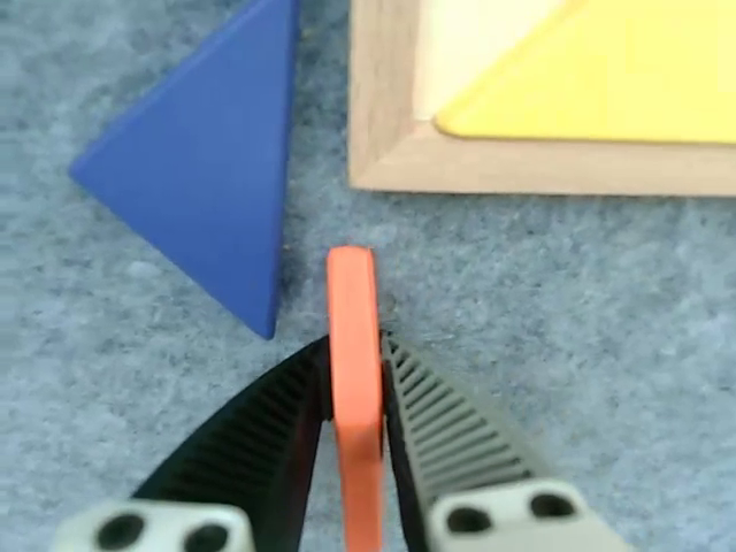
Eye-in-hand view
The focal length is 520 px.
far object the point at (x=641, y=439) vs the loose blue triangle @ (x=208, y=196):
point at (x=641, y=439)
